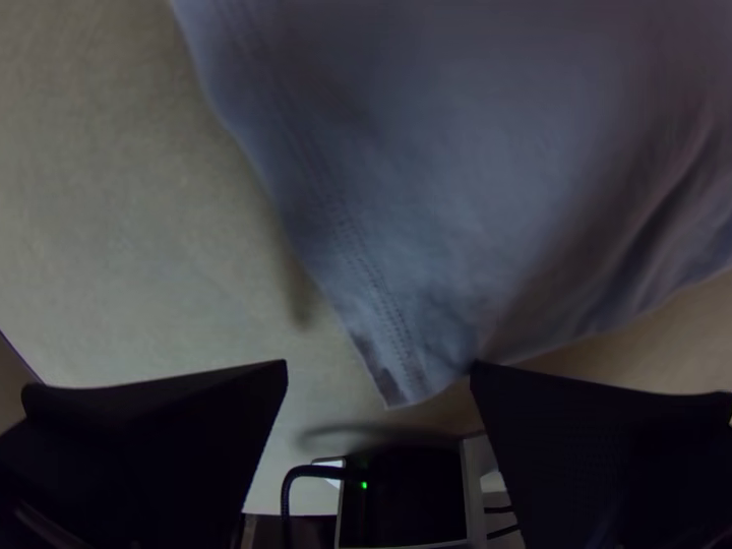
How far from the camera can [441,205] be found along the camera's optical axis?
93 millimetres

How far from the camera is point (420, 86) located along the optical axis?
75 mm

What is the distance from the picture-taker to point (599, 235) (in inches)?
3.62

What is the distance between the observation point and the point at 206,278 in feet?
0.366

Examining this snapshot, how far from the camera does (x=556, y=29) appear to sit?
62 millimetres

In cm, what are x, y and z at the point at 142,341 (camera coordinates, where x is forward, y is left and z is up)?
(13.4, 10.1, -3.0)

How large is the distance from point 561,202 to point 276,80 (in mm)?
84

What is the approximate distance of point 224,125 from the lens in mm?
83

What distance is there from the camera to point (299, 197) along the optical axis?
0.094 meters

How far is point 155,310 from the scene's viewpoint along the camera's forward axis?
0.123 meters

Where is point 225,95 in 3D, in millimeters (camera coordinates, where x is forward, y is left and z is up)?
(78, 37, 47)

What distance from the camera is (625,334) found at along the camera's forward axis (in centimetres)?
11.5

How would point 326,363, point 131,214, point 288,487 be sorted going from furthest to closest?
1. point 288,487
2. point 326,363
3. point 131,214

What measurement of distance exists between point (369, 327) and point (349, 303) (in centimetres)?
1.2

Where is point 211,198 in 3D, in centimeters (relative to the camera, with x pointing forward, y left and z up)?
(9.5, 4.5, 2.2)

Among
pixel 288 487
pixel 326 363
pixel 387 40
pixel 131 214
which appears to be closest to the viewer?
pixel 387 40

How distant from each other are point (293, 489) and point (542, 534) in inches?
7.76

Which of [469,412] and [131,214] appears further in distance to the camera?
[469,412]

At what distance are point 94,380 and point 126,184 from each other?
0.150 metres

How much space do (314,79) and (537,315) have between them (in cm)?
10.1

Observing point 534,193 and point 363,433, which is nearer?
point 534,193

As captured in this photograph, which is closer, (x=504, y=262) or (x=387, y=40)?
(x=387, y=40)

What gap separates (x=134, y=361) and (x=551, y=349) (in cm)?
18.9
